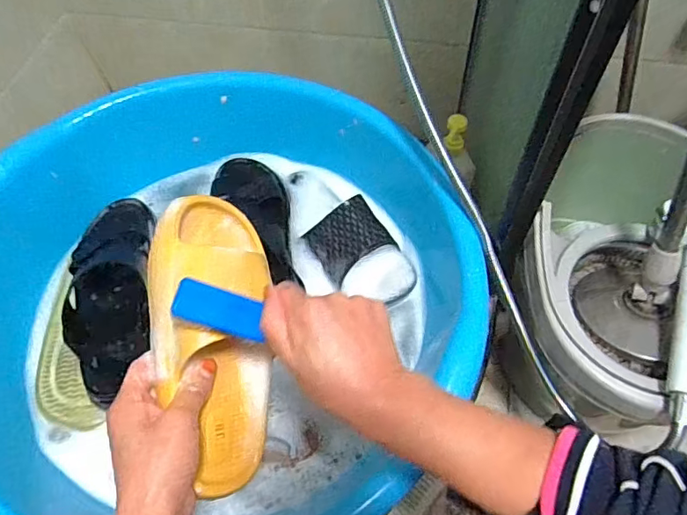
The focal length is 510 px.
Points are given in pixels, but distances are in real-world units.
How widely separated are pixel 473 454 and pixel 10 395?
20.31 inches

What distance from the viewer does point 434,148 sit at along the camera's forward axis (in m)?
0.575

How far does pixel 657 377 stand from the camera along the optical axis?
1.940 ft

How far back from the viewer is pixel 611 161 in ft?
2.752

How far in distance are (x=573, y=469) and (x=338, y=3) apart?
810 millimetres

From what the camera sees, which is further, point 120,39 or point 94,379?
point 120,39

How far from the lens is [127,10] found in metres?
0.964

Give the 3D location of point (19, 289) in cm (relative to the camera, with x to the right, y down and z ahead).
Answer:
(-39.2, 3.8, 62.0)

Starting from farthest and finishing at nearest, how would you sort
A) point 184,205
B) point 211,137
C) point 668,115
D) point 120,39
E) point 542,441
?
point 120,39 → point 668,115 → point 211,137 → point 184,205 → point 542,441

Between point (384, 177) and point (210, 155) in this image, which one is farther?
point (210, 155)

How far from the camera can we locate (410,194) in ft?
2.117

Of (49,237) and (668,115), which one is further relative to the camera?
(668,115)

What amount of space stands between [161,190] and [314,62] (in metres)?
0.433

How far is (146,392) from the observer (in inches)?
15.69

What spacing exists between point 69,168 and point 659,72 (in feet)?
3.146

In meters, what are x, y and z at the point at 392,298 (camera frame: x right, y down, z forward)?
(0.060, 0.049, 0.615)

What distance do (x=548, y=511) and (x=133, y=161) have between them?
65.2 cm

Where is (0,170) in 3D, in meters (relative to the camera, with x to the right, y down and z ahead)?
(-0.397, -0.101, 0.586)

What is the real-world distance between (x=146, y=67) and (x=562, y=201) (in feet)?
2.947

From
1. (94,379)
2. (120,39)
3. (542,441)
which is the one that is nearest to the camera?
(542,441)

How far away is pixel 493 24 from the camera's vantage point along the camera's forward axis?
73.5 cm

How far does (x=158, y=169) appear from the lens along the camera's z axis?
2.423 ft

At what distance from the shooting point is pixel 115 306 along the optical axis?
60.9 cm
